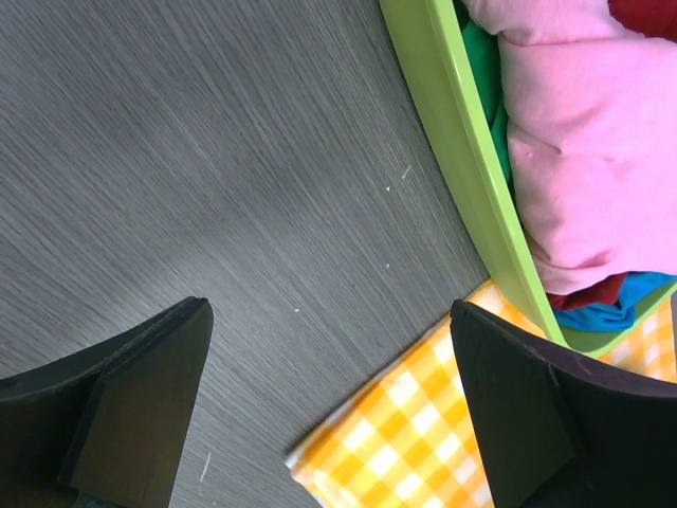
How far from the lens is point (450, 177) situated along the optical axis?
0.280m

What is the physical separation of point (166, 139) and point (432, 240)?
19.3 centimetres

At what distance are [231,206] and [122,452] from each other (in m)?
0.166

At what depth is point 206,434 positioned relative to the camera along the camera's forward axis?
0.274 meters

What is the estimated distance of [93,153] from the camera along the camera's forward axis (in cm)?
19.9

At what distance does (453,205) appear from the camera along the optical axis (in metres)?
0.310

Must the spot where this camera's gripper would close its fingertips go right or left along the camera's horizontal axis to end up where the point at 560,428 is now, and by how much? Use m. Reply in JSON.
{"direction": "right", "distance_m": 0.045}

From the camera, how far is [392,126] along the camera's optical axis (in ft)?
0.879

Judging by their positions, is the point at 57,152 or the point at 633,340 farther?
the point at 633,340

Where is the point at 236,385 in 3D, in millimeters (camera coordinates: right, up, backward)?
(-68, -85, -273)

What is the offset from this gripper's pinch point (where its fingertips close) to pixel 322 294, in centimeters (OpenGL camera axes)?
(-0.8, -0.8, -13.2)

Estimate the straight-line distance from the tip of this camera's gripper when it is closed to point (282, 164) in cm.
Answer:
12.2

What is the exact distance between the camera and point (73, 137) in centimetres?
19.4

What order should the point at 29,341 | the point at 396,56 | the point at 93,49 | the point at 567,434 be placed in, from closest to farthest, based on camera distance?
the point at 567,434 < the point at 93,49 < the point at 29,341 < the point at 396,56

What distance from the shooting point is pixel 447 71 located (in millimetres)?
191

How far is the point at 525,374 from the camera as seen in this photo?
0.092 meters

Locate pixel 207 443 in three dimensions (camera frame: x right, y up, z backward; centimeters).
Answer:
(-8.8, -12.6, -27.6)

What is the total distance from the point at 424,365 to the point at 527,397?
0.862ft

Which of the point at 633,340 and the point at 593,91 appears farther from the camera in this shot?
the point at 633,340

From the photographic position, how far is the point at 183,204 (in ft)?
0.738

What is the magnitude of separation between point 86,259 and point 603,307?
33.8cm

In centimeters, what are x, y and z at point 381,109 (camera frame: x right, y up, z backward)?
(2.6, 9.2, -26.1)

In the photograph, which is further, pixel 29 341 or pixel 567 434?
pixel 29 341

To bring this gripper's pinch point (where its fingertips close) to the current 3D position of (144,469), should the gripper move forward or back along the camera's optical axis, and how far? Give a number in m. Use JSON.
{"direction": "back", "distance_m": 0.053}

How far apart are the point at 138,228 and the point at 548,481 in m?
0.210

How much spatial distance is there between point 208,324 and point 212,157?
112mm

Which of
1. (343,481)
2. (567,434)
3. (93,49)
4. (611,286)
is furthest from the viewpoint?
(343,481)
